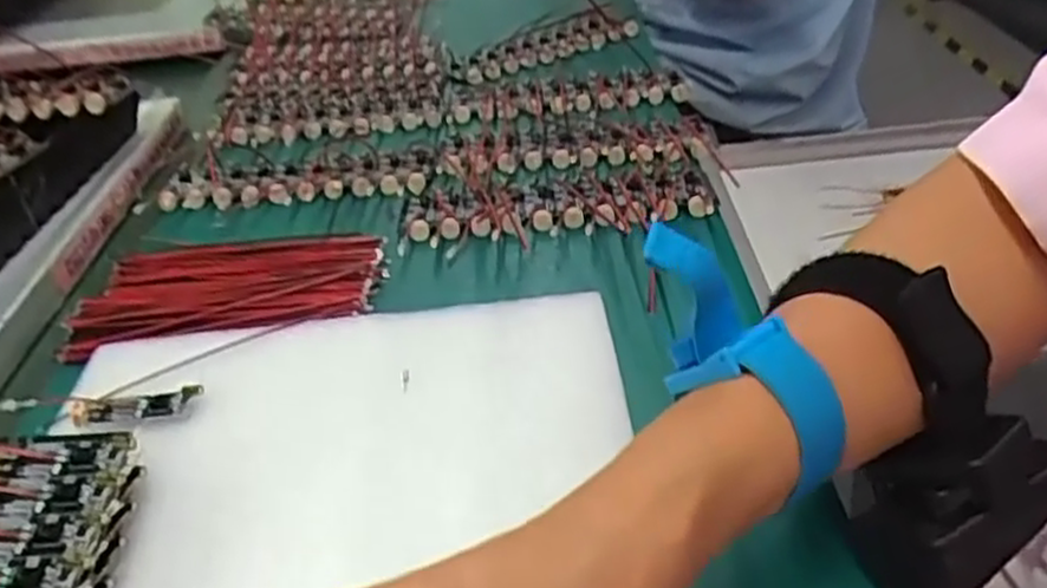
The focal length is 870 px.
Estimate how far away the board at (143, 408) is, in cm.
33.2
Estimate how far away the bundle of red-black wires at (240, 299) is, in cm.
41.4
